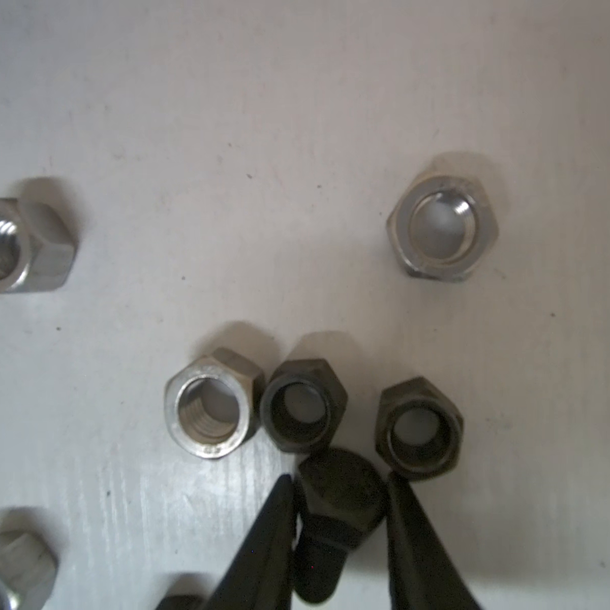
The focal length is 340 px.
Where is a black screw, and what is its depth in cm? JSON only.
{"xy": [341, 507], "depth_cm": 7.8}
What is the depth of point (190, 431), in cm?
9.1
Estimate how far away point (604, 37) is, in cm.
9.1
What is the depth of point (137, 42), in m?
0.099
